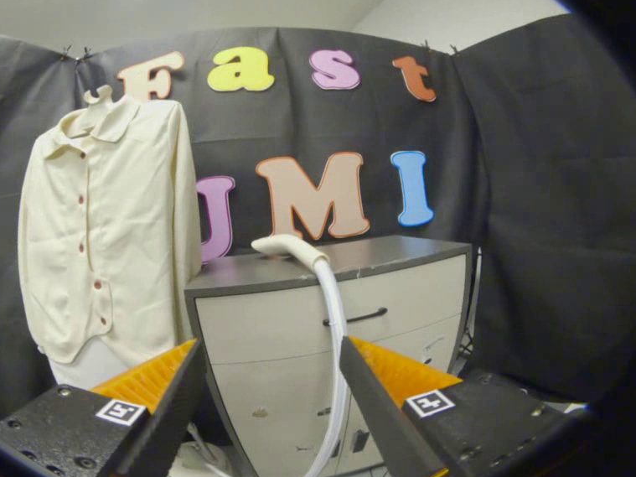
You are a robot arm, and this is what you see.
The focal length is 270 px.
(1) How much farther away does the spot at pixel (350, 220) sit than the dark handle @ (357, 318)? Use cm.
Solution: 45.5 cm.
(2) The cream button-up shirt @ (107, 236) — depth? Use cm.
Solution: 36.9 cm.
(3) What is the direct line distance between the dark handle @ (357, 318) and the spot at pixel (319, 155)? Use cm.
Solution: 61.5 cm.
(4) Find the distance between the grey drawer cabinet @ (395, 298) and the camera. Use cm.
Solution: 46.6 cm.
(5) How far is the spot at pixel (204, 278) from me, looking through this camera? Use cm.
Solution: 43.3 cm.
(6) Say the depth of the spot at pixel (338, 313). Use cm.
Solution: 36.6 cm.
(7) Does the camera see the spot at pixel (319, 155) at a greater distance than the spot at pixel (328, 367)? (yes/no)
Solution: Yes.
